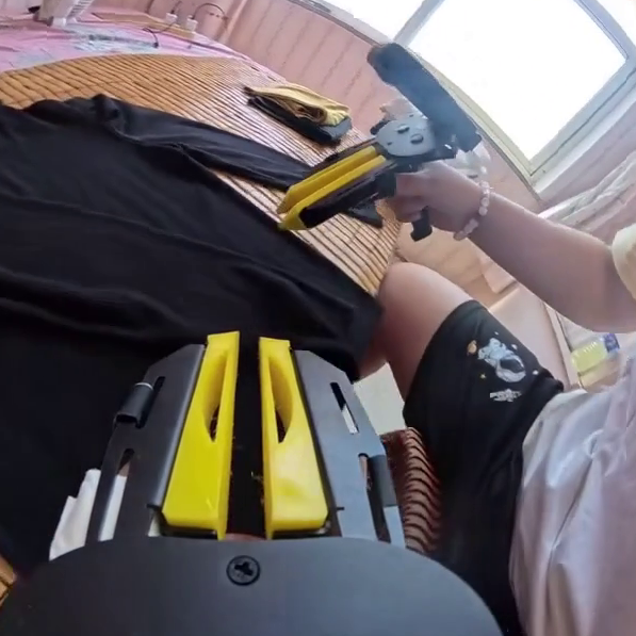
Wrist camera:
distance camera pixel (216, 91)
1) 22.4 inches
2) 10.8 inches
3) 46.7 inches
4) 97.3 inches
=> 1) 22.4 inches
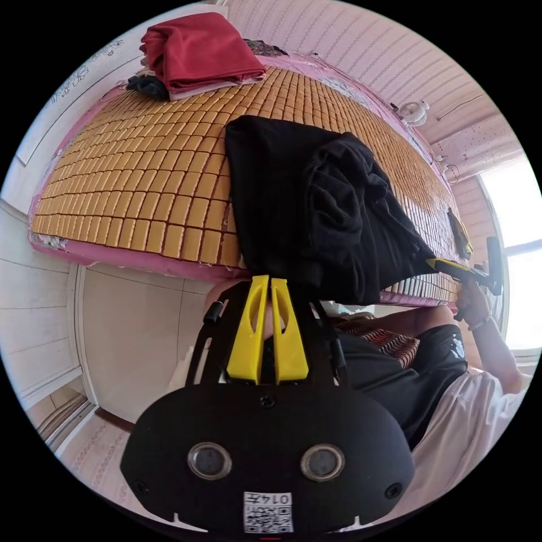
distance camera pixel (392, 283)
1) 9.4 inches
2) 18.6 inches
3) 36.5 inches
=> 1) 9.4 inches
